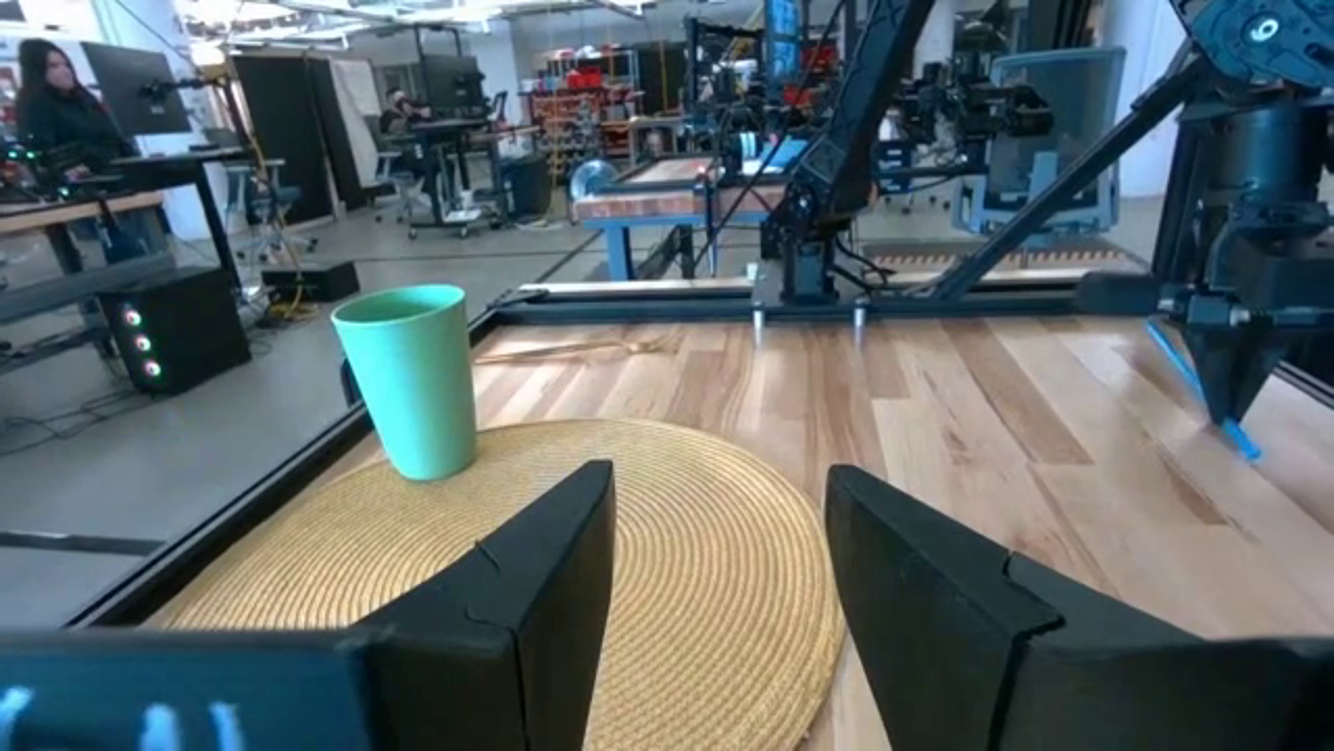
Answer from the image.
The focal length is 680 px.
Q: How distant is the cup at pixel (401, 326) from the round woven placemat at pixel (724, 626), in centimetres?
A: approximately 26.1 cm
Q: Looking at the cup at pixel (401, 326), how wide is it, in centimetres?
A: approximately 6.8 cm
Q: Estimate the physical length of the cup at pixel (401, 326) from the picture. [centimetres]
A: approximately 13.5 cm
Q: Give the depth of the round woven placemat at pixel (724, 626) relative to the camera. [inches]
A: approximately 12.7 in
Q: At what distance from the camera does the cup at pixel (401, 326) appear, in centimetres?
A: approximately 41.6 cm
